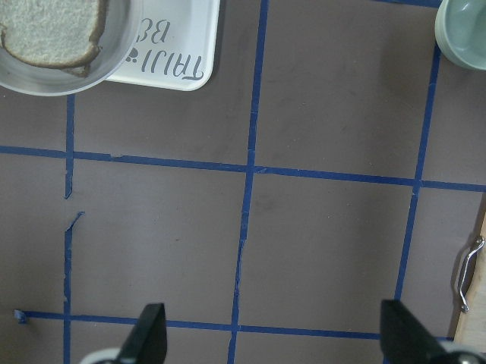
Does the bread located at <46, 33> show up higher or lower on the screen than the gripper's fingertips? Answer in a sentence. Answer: The bread located at <46, 33> is higher in the image.
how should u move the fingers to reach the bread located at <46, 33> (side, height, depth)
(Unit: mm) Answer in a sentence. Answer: The TCP reaches the bread located at <46, 33> after a tool-frame translation of 206 mm to the left, 182 mm up and 204 mm forward.
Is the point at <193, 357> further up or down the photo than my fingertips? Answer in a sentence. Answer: The point at <193, 357> is further down in the photo.
